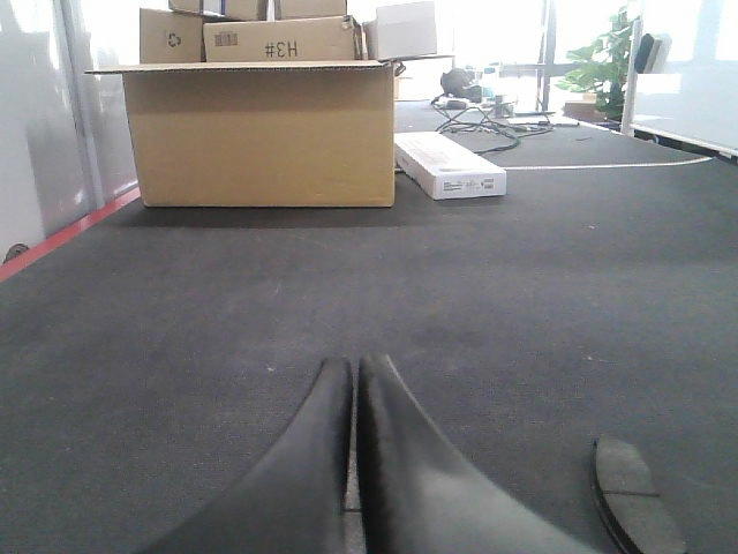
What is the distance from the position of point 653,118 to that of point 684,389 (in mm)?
1499

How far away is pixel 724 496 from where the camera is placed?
1.137ft

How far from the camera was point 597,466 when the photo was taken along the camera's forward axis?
0.357 m

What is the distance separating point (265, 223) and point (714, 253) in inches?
25.50

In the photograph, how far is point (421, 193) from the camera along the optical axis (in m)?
1.108

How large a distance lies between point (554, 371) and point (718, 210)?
652 millimetres

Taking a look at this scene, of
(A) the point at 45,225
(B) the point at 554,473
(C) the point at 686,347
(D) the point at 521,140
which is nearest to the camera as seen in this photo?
(B) the point at 554,473

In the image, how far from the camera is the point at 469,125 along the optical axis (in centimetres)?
195.2

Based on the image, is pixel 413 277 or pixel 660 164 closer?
pixel 413 277

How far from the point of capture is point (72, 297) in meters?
0.661

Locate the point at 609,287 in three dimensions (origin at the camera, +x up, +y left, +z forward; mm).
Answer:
(-40, -289, 647)

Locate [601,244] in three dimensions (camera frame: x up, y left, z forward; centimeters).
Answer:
(1.2, -34.6, 79.8)

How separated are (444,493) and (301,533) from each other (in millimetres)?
19

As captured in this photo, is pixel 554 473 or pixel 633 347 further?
pixel 633 347

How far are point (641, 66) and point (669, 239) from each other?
1.157 m

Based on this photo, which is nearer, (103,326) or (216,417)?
(216,417)

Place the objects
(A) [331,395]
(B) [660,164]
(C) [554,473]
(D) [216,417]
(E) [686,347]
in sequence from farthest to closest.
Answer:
(B) [660,164] → (E) [686,347] → (D) [216,417] → (C) [554,473] → (A) [331,395]

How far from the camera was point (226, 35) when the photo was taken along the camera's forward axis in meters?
0.964

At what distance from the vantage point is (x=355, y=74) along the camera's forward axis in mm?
933

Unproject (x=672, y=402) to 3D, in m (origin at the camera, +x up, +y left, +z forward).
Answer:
(-0.114, -0.244, 0.437)

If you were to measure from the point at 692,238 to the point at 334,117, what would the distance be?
57.4 cm

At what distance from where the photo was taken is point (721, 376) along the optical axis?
469 mm

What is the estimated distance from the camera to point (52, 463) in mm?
390
